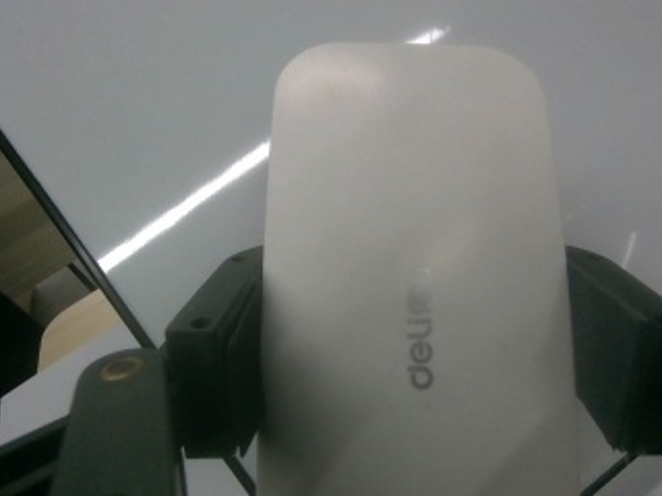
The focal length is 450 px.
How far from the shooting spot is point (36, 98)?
0.459 ft

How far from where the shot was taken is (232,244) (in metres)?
0.138

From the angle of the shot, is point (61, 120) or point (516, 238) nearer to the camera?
point (516, 238)

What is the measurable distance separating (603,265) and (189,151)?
0.117 meters

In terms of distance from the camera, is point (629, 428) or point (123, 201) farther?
point (123, 201)

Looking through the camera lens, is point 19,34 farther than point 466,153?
Yes

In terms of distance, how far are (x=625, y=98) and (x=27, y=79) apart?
19.2 centimetres

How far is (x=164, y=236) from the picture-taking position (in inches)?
5.46

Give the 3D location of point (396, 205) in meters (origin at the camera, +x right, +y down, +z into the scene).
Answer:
(0.013, -0.009, 0.090)

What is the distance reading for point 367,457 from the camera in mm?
82

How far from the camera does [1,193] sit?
1280 mm

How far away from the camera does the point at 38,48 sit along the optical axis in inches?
5.54

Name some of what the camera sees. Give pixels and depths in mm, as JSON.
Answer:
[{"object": "whiteboard", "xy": [656, 125], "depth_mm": 146}, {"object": "eraser", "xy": [410, 280], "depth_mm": 87}]

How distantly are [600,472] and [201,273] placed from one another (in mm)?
149

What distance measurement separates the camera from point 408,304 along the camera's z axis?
86 mm

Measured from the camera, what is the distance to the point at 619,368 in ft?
0.229

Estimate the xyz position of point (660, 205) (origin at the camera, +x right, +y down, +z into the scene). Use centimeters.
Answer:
(11.5, -1.5, 14.6)
